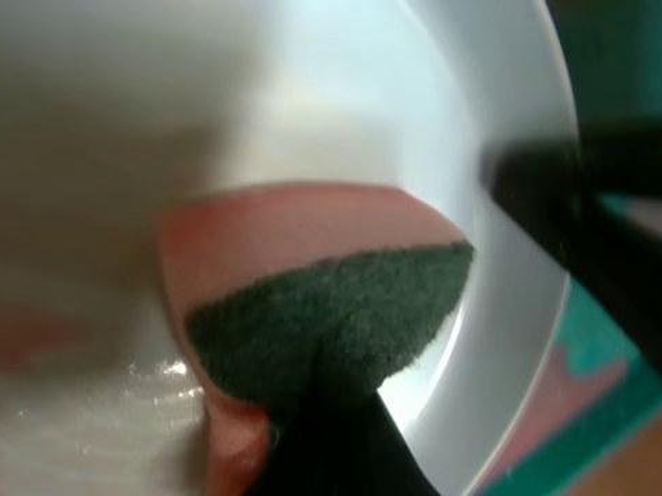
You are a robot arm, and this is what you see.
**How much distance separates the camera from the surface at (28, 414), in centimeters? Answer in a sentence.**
Looking through the camera, the surface at (28, 414) is about 8.5 centimeters away.

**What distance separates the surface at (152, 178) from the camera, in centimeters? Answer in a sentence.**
The range from the camera to the surface at (152, 178) is 8.0 centimeters.

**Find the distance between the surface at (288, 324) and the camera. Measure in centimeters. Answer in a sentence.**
The camera is separated from the surface at (288, 324) by 7.9 centimeters.

